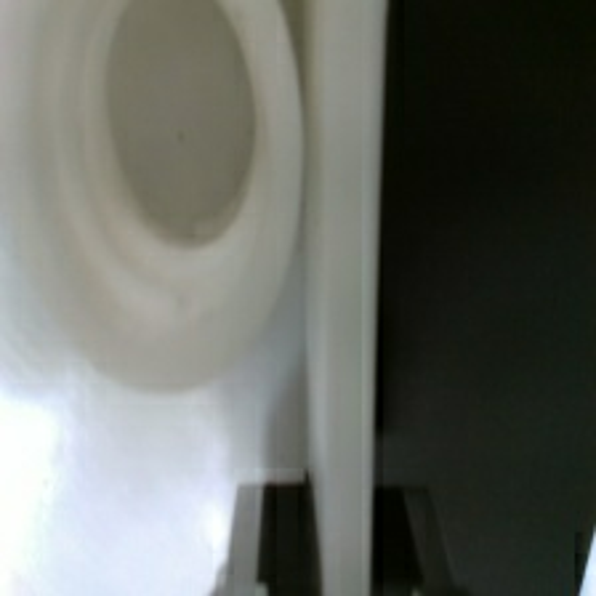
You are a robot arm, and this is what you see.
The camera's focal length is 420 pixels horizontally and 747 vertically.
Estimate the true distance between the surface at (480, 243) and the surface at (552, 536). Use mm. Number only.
54
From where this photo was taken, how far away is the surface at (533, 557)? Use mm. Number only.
114
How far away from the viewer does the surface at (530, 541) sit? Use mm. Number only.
112
